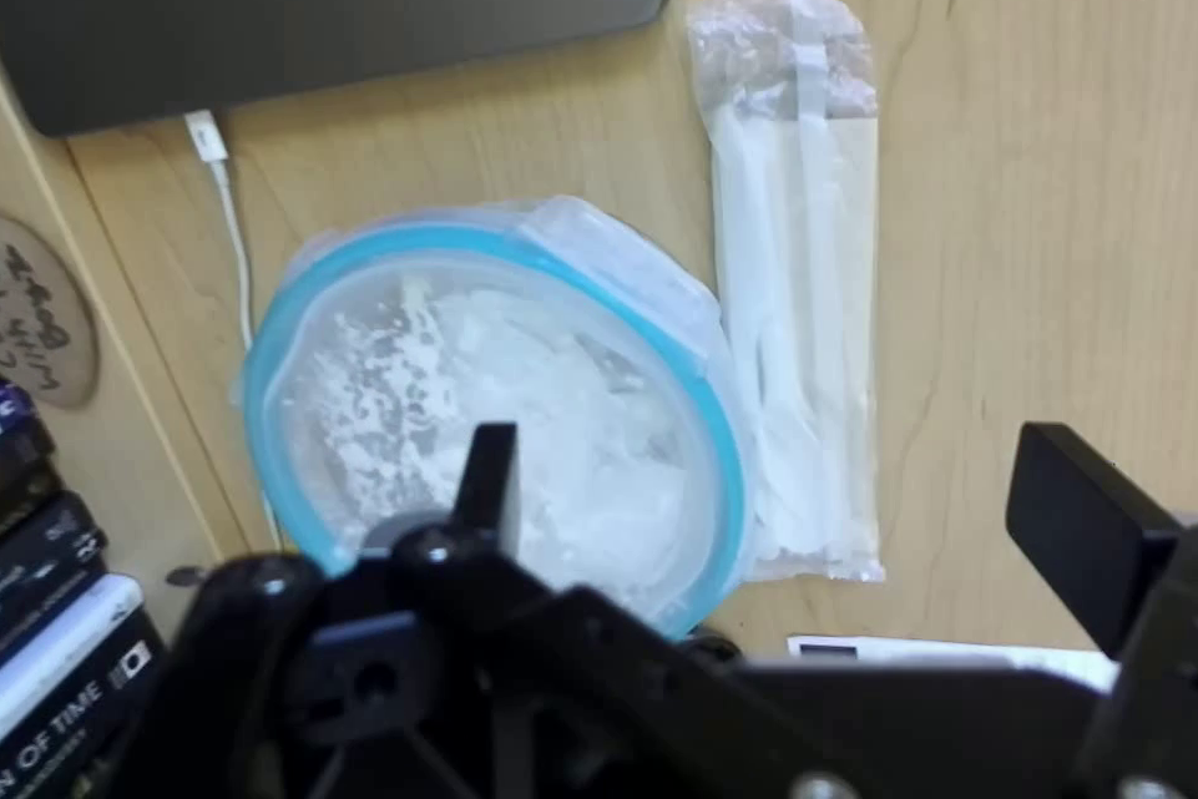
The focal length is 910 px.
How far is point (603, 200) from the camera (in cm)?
31.6
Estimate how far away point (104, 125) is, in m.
0.338
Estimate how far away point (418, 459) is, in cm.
29.1
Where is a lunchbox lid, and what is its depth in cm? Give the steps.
Position in the image: (521, 338)
Edges: (256, 346), (751, 441)
Apparent size = sqrt((751 - 256)**2 + (441 - 346)**2) = 504 px
True size ~ 15.0 cm
Distance from the camera = focal length * true size / apparent size = 910 * 15.0 / 504 = 27.1 cm
